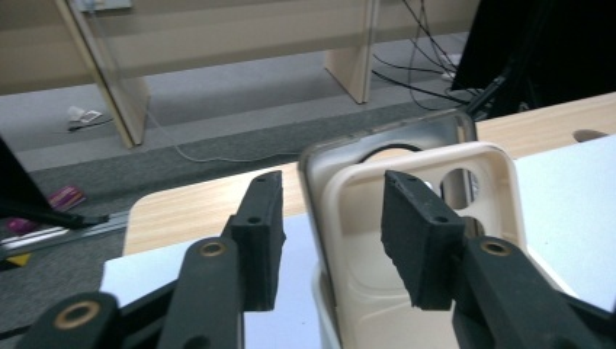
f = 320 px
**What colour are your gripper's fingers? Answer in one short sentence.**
The gripper's fingers are black.

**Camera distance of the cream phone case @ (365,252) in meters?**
0.125 metres.

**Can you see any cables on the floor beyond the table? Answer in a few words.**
Yes, there are cables.

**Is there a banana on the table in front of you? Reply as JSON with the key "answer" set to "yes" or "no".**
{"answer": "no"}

